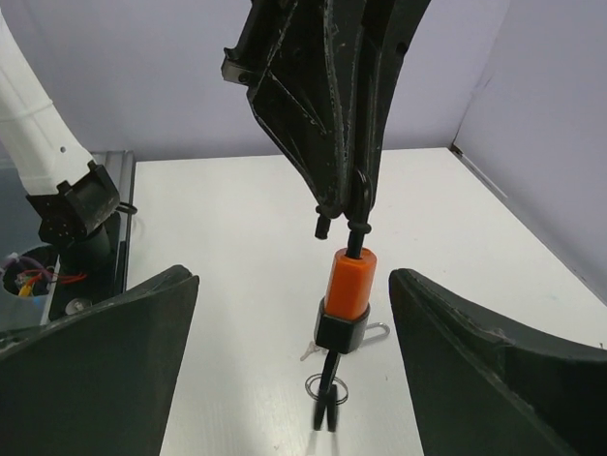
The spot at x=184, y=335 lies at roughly 13.9 cm from the camera.
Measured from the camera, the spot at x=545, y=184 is 70.9 cm away.
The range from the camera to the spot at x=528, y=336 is 8.0 cm.
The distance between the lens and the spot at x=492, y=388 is 7.4 cm.
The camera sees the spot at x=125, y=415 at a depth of 9.0 cm.
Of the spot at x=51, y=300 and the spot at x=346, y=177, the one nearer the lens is the spot at x=346, y=177.
